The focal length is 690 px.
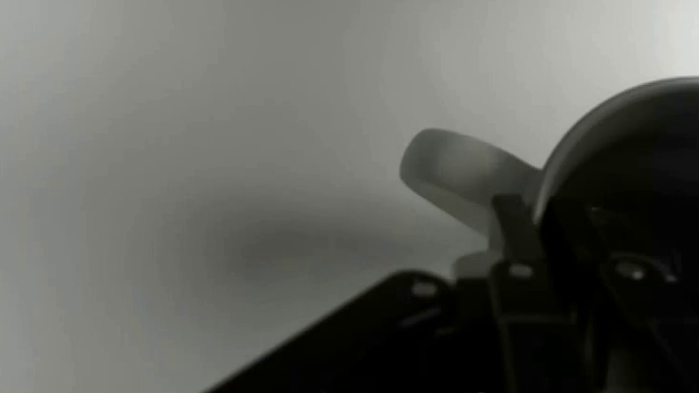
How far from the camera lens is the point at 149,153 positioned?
286 mm

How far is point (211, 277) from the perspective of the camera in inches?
11.21

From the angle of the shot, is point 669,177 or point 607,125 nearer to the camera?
point 607,125

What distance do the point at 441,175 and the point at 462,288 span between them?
0.260 ft

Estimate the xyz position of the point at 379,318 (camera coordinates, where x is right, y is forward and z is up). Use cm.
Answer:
(0.5, 11.3, -2.0)

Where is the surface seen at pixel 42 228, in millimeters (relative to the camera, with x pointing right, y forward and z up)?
(-120, 288, -12)

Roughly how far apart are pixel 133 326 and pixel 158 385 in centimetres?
2.5

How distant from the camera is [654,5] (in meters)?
0.275

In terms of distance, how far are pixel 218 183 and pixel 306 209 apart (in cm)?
3.7

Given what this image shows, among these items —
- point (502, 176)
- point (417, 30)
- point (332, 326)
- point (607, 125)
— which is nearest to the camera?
point (332, 326)

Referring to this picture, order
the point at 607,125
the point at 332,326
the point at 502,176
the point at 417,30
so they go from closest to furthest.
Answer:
the point at 332,326 < the point at 607,125 < the point at 502,176 < the point at 417,30

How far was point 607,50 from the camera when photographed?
10.88 inches

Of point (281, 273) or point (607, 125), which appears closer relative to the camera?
point (607, 125)

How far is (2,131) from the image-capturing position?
0.949 ft

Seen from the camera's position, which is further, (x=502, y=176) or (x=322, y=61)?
(x=322, y=61)

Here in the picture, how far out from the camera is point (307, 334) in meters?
0.111

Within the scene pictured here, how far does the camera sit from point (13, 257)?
0.947 feet

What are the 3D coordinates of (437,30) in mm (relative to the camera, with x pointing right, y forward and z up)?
(36, 280, 68)

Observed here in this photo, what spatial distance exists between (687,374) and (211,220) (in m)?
0.220

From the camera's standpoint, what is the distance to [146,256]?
0.939 feet

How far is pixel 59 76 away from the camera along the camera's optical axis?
0.288 m

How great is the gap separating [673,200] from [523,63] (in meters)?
0.089

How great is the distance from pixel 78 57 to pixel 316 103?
97 millimetres
